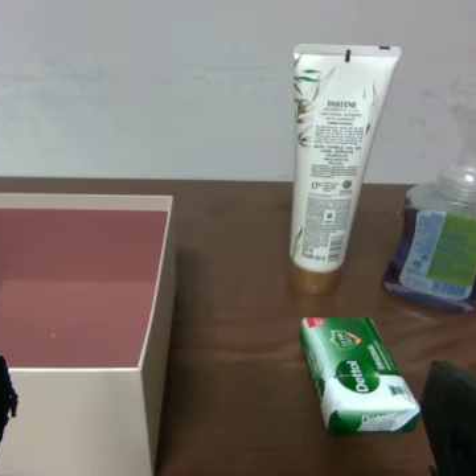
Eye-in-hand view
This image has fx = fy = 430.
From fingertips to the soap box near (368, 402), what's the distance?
20.5 centimeters
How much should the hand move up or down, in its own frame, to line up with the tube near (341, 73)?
up: 4.9 centimeters
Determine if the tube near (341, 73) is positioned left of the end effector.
no
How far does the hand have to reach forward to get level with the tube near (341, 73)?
26.6 centimeters
